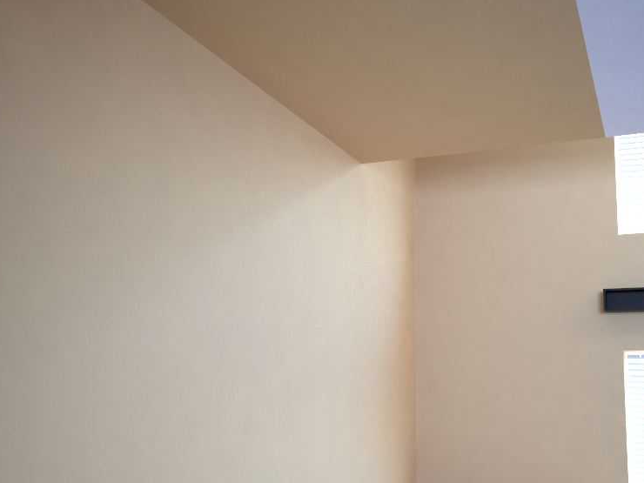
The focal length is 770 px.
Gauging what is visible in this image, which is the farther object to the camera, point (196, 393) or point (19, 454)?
point (196, 393)

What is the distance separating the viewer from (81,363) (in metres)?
3.48

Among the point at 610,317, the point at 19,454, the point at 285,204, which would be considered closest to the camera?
the point at 19,454

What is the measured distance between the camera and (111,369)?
12.0ft

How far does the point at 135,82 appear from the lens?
400 cm

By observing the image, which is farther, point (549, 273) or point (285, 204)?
point (549, 273)

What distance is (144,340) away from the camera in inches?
154

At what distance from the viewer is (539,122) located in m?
5.87

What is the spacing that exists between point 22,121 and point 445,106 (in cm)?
317

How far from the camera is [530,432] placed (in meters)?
7.62

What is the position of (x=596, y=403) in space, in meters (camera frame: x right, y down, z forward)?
(2.68, 1.58, 7.41)

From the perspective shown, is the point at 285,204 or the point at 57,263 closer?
the point at 57,263

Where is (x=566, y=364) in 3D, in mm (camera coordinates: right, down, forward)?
(2434, 1223, 7596)

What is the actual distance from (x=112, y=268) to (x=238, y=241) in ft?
4.10

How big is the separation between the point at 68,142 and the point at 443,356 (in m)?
5.45

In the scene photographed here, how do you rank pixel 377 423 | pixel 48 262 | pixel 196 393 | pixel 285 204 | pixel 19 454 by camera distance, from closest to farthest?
1. pixel 19 454
2. pixel 48 262
3. pixel 196 393
4. pixel 285 204
5. pixel 377 423

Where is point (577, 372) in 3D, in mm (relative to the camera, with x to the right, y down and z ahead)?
(2529, 1300, 7536)

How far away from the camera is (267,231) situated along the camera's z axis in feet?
17.2

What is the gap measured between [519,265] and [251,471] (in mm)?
4187

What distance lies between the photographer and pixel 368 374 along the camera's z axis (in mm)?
6853

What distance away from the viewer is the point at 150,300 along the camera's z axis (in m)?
3.99

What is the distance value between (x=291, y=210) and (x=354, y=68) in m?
1.18

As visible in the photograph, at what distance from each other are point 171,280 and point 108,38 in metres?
1.26
